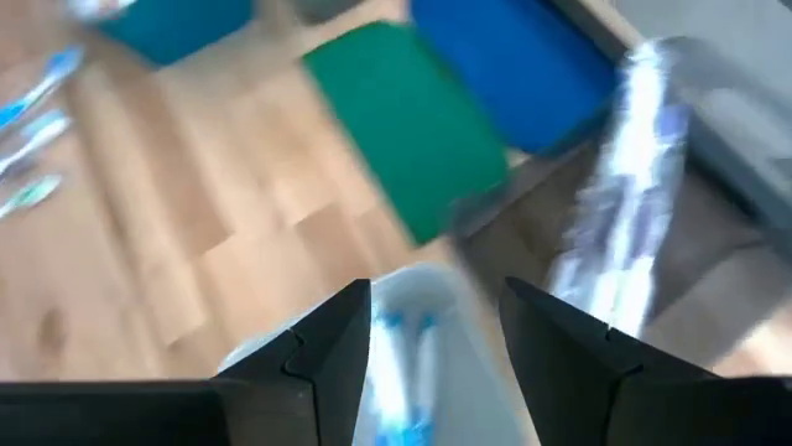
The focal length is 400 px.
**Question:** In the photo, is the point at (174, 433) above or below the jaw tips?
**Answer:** Below.

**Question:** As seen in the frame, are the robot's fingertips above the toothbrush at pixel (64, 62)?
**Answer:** No.

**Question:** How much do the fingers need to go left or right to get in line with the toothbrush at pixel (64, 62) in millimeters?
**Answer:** Left: 327 mm.

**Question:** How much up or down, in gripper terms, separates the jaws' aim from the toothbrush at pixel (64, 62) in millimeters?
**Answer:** Up: 66 mm.

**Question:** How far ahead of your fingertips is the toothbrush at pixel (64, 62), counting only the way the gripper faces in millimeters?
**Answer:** About 300 mm.

